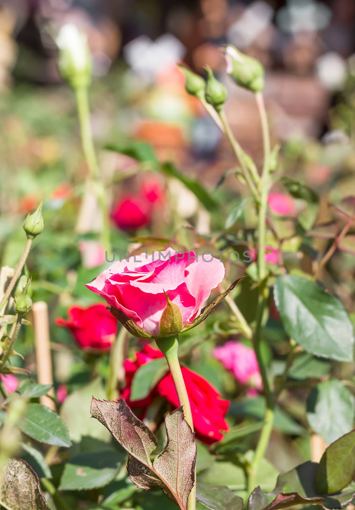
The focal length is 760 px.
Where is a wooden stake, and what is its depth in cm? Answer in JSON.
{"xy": [43, 350], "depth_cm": 60.1}
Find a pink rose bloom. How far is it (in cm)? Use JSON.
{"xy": [152, 283], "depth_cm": 42.6}
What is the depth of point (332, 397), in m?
0.545
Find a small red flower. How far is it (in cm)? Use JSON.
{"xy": [196, 392], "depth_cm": 51.0}
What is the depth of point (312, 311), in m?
0.509
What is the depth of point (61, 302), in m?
0.740
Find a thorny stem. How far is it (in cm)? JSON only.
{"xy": [263, 304], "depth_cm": 53.1}
